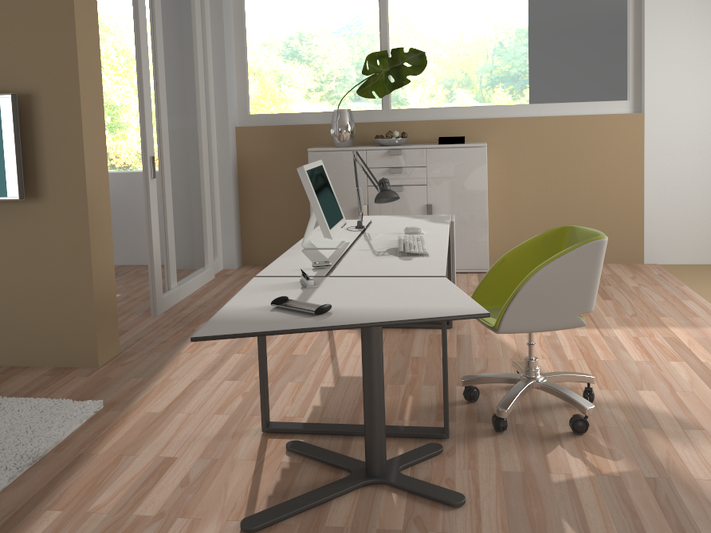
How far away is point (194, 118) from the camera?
18.5ft

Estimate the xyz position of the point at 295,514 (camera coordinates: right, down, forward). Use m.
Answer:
(-0.21, 0.84, 2.51)

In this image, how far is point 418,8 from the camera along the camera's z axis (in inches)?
238

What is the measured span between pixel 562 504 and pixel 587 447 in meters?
0.46

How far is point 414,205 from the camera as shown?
19.5 feet

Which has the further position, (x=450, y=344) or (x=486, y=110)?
(x=486, y=110)

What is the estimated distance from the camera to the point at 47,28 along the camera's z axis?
3.65 meters

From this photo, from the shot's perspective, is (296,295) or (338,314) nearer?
(338,314)

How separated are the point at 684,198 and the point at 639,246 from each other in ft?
1.80

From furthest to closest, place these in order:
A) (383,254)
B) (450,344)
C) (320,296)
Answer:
(450,344) → (383,254) → (320,296)

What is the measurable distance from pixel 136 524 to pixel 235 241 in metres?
4.14

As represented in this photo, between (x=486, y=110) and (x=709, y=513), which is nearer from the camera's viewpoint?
(x=709, y=513)

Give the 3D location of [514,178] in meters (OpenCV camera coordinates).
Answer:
(1.40, -0.77, 6.15)

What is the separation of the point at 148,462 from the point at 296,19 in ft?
14.8

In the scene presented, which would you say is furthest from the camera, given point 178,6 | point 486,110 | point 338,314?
point 486,110

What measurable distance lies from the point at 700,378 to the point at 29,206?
12.0ft

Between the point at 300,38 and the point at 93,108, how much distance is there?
9.40 feet

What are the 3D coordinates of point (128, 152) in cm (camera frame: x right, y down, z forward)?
(-431, -216, 1313)

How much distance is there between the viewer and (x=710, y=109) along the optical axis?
5785 millimetres

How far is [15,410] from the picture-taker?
3388 mm

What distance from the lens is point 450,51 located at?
6090 mm

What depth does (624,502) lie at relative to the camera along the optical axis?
8.31 feet

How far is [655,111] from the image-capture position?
585 cm
